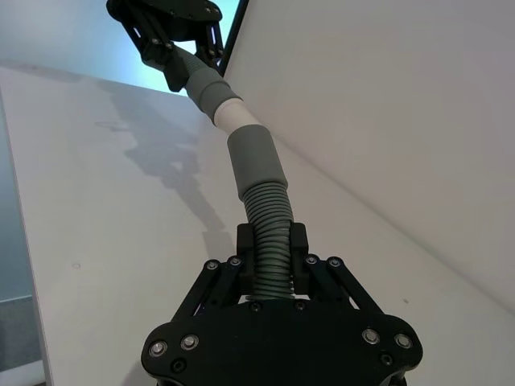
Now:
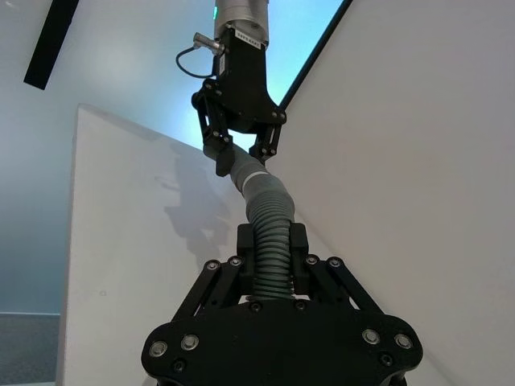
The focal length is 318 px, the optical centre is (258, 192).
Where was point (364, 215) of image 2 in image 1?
[341, 125]
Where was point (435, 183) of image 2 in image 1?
[411, 74]
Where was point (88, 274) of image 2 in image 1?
[52, 248]
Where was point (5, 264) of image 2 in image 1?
out of view
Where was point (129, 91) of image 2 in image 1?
[51, 36]
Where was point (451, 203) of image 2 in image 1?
[430, 92]
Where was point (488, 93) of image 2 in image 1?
out of view
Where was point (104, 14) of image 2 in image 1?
out of view
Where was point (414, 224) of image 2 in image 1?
[394, 123]
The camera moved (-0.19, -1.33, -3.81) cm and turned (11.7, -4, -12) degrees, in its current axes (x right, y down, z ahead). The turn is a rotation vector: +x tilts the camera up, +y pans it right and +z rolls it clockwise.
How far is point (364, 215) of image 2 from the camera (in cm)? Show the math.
Same point in image 1: (341, 125)
Lens distortion: small
With the camera's turn undone = (341, 125) rotated by (-11.7, 4, 12) degrees = (369, 211)
Disparity in x = 369 - 364 = 5 px, too small to triangulate
Depth ≈ 69.7 cm
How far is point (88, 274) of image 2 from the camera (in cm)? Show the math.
Same point in image 1: (52, 248)
Lens distortion: small
With the camera's turn undone = (52, 248) rotated by (-11.7, 4, 12) degrees = (60, 271)
Disparity in x = 60 - 88 = -28 px
Pixels from centre = 60 - 258 = -198 px
Depth = (focal length * move right - pixels from centre * move ahead) / disparity = (318 * (-0.19) - (-198) * (-3.81)) / (-28) = (-60.42 - 754.38) / (-28) = -814.8 / (-28) = 29.1 cm
